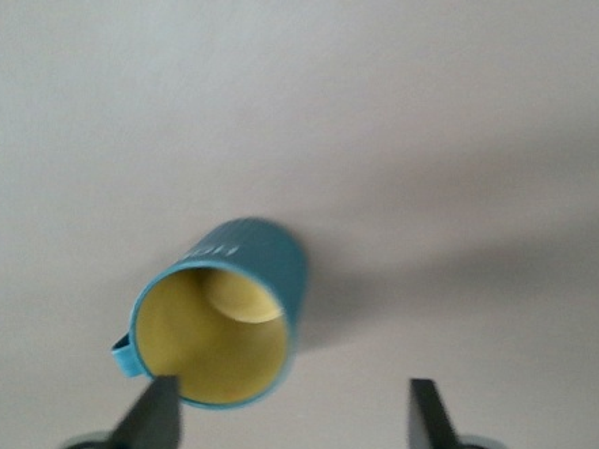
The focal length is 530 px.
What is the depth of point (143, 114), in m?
0.34
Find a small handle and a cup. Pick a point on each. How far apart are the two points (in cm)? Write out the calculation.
Small handle: at (122, 350), depth ≈ 29.4 cm
Cup: at (213, 321), depth ≈ 34.7 cm
Difference in the image plane ≈ 4.0 cm
Depth difference = 34.7 − 29.4 = 5.3 cm
Straight-line distance = √(difference in the image plane² + depth difference²) = √(4.0² + 5.3²) = 6.6 cm
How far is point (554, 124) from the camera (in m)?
0.32
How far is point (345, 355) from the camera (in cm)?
36.8
